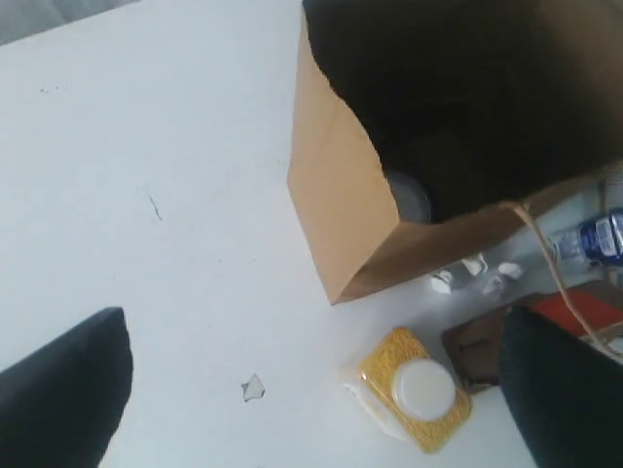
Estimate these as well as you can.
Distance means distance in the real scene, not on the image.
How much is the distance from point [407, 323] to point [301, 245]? 13.7 cm
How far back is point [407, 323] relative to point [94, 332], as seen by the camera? 39.3 cm
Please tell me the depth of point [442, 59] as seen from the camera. 43.5 cm
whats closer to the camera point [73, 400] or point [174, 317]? Point [73, 400]
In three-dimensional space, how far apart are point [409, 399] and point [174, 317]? 25.9 cm
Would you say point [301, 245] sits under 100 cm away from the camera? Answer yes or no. Yes
